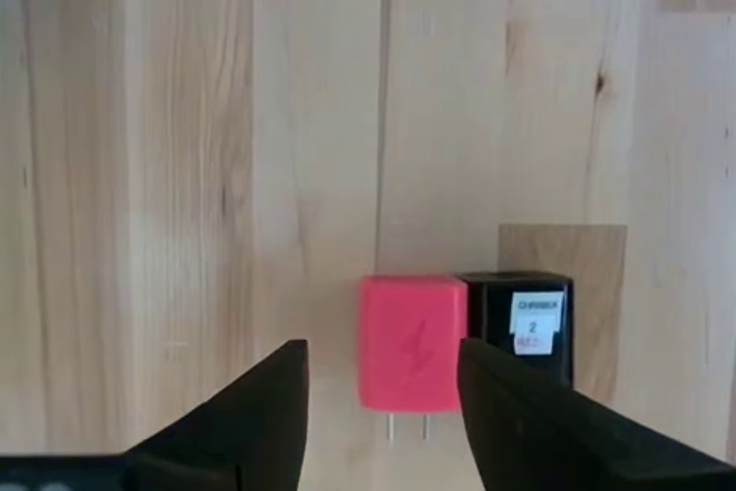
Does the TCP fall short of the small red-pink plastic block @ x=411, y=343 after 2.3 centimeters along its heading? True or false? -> true
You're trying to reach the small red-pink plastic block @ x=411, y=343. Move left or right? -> right
